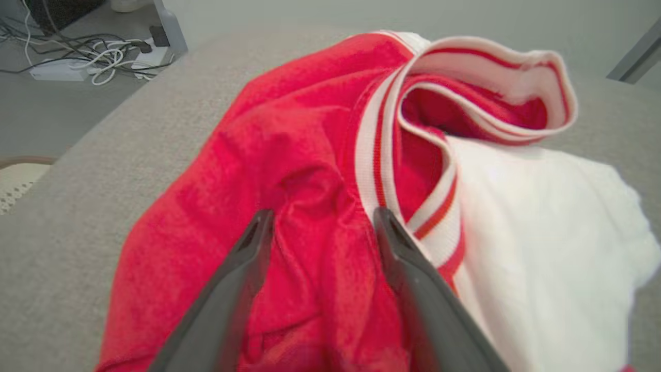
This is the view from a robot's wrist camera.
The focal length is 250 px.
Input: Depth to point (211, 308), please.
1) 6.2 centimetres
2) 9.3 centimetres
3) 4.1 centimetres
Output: 1) 6.2 centimetres
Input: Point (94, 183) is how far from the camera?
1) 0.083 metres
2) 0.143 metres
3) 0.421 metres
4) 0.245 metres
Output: 2) 0.143 metres
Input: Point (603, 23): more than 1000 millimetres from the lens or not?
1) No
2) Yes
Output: 1) No
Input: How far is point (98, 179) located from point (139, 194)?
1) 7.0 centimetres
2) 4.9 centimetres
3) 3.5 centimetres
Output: 3) 3.5 centimetres
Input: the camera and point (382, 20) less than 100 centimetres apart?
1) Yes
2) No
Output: 1) Yes
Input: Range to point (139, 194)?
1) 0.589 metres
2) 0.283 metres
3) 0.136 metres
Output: 3) 0.136 metres
